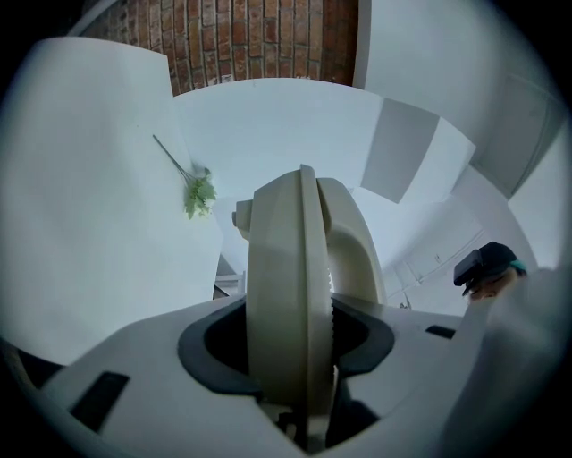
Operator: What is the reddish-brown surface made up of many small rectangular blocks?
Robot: Brickwork.
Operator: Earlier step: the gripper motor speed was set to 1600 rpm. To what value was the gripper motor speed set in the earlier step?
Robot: The gripper motor speed was set to 1600 rpm.
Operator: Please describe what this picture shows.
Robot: A wide-angle wrist-camera view shows a gripper in the foreground, with white surfaces, a leafy green sprig, an area of brick and a partly visible person wearing dark headgear.
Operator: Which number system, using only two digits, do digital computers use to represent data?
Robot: The binary system.
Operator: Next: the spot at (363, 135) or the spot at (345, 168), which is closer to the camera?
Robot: The spot at (363, 135)
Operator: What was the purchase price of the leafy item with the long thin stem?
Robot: The photo cannot show that.
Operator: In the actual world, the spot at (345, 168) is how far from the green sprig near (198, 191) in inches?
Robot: 22.0 inches
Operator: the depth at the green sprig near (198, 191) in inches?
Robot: 15.6 inches
